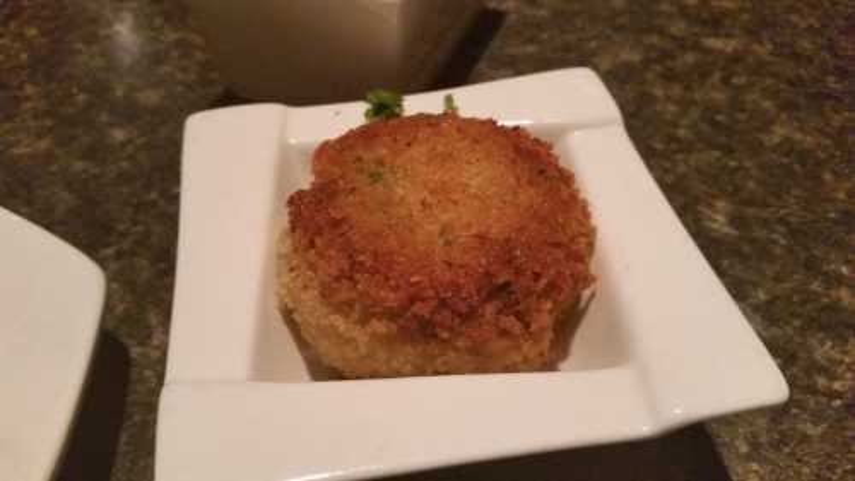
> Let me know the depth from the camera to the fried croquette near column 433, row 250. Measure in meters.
0.292 m
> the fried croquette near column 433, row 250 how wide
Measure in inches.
2.7 in
